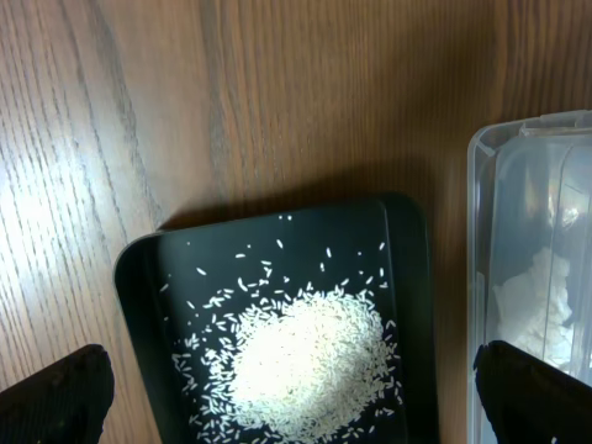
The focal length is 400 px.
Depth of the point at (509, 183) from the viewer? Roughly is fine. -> 11 inches
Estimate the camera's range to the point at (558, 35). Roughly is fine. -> 11 inches
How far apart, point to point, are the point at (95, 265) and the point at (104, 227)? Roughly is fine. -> 1 inch
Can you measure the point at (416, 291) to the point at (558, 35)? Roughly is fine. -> 8 inches
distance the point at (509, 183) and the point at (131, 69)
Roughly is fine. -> 10 inches
